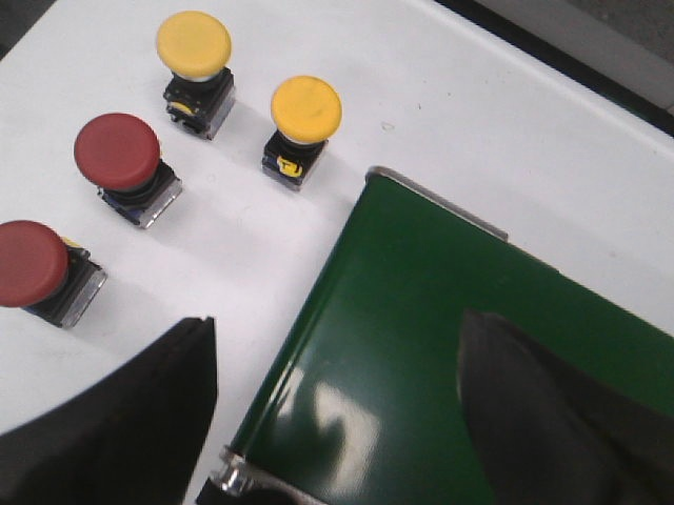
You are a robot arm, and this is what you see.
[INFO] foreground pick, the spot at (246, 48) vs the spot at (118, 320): The spot at (118, 320).
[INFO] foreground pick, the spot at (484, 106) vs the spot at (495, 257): The spot at (495, 257).
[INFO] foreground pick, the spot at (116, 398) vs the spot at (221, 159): The spot at (116, 398).
